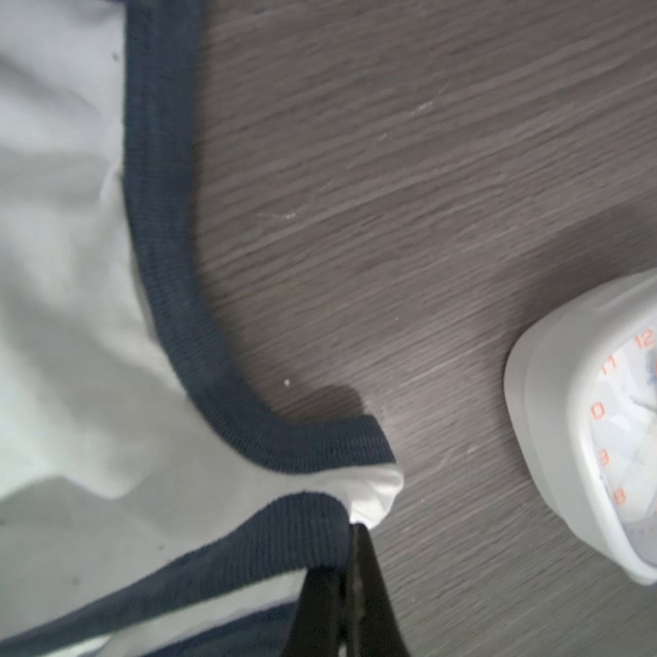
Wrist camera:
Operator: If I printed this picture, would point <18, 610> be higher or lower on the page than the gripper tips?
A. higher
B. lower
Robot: B
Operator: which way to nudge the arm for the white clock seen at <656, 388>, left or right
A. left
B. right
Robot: B
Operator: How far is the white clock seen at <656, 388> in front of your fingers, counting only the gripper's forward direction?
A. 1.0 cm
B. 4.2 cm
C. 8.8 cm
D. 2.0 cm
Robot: B
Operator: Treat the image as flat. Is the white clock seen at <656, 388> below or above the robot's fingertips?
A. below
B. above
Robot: B
